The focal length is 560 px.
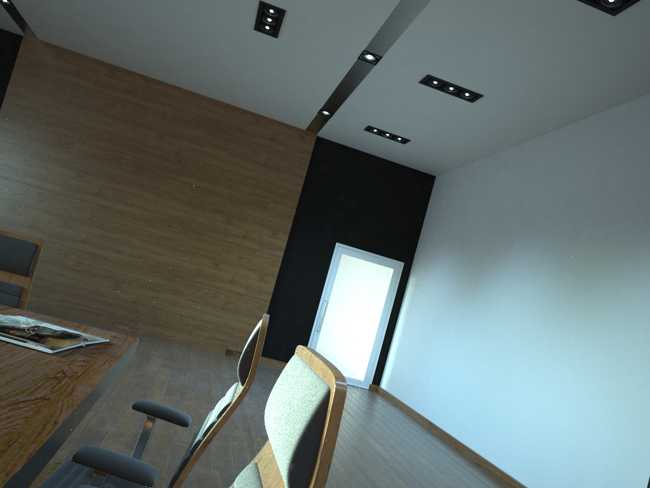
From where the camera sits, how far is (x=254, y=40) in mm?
6092

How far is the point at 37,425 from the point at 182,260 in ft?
24.4

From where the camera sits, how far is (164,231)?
8.42m

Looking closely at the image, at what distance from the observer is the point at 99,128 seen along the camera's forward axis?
8.23m

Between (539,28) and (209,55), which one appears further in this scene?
(209,55)

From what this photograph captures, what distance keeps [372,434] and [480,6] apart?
4124 mm

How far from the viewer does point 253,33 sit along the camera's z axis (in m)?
5.92

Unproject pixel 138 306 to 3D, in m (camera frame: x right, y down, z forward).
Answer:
(-2.78, 0.54, 8.35)

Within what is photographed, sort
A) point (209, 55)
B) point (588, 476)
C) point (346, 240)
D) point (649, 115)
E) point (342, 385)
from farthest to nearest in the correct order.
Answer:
point (346, 240) → point (209, 55) → point (649, 115) → point (588, 476) → point (342, 385)

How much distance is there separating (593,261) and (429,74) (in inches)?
95.9

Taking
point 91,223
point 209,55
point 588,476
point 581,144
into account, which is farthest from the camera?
point 91,223

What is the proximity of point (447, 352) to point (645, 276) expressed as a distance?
3169 mm

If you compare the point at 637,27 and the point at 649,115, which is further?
the point at 649,115

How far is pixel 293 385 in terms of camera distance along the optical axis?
3.38ft

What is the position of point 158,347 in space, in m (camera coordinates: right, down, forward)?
(-2.26, 1.05, 7.63)

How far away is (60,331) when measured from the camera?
2.17m

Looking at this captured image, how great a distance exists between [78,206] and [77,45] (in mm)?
2241

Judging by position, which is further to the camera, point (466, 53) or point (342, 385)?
point (466, 53)

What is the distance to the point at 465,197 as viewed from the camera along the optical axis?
803 cm

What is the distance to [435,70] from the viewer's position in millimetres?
5613

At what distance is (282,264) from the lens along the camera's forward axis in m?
8.90

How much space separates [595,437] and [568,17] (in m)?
3.20

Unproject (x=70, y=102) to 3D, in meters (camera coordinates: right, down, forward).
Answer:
(-3.68, -2.42, 8.14)
